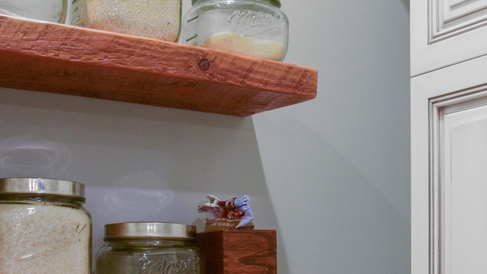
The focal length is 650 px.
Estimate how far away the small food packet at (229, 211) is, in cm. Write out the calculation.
Endpoints: (199, 214), (251, 209)
Actual size ~ 9.3 cm
Apparent size = sqrt((251 - 199)**2 + (214 - 209)**2) = 52 px
Depth = focal length * actual size / apparent size = 650 * 9.3 / 52 = 116.3 cm
